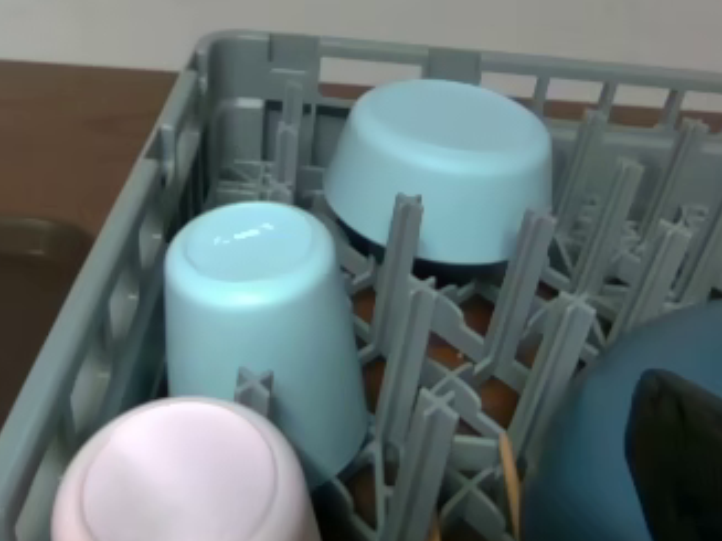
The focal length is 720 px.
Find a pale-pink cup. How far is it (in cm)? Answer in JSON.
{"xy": [184, 493], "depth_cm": 15.8}
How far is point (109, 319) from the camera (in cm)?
23.5
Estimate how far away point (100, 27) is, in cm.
60.9
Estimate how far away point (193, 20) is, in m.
0.601
